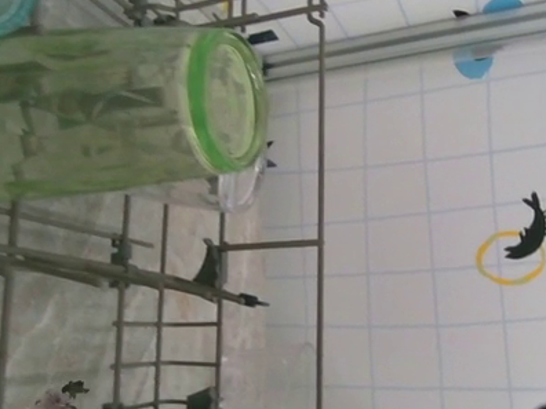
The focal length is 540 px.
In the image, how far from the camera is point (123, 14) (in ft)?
1.54

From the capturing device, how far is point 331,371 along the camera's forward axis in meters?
0.69

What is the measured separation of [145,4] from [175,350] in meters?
0.30

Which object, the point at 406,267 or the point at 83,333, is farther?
the point at 406,267

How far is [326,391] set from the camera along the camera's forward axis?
69.1 cm

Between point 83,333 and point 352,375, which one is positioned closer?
point 83,333

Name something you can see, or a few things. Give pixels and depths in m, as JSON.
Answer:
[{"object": "lime green cup", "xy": [79, 108], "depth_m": 0.232}]

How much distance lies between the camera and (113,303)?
16.56 inches

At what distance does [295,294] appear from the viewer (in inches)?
28.84

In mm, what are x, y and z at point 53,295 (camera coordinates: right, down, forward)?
(-145, 61, 368)

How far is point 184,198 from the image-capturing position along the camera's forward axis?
35.7 centimetres

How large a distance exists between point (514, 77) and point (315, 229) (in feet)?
1.05

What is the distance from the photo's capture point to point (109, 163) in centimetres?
23.9

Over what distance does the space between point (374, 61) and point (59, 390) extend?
1.827ft

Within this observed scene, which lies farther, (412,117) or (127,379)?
(412,117)

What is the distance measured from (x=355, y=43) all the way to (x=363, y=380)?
44.4cm

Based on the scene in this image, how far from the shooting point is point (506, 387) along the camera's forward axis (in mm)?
605

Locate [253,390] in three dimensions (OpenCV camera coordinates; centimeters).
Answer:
(-2.3, 21.3, 61.0)
